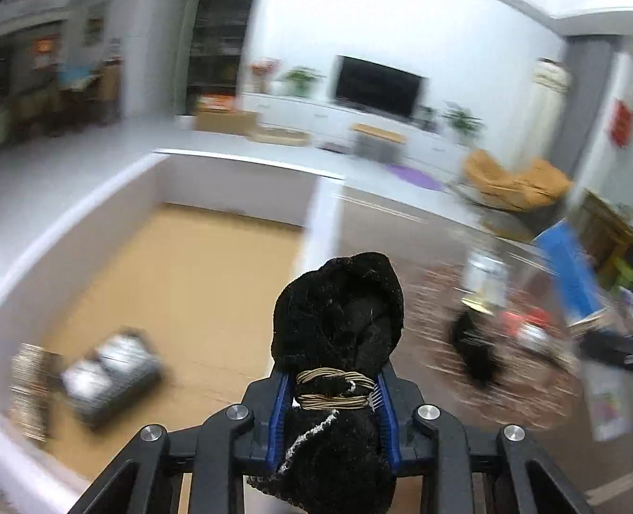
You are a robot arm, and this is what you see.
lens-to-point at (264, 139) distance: 109.0 inches
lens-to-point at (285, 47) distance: 105.8 inches
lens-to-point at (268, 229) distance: 20.1 inches
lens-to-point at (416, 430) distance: 2.8 inches
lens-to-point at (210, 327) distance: 12.9 inches
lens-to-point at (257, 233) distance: 19.5 inches
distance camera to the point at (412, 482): 8.4 inches
